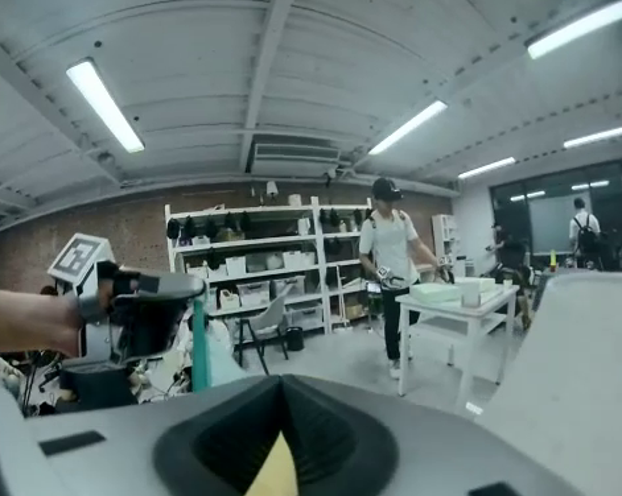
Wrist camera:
depth of the standing person at (x=388, y=257): 1.63 m
viewer distance to pixel (x=255, y=187): 3.13 m
camera-nearest of pixel (x=304, y=293) and pixel (x=167, y=214): Pixel (x=167, y=214)
depth at pixel (x=247, y=346): 2.49 m
pixel (x=144, y=236) distance from viewpoint: 2.56 m
depth reading for pixel (x=312, y=239): 3.09 m
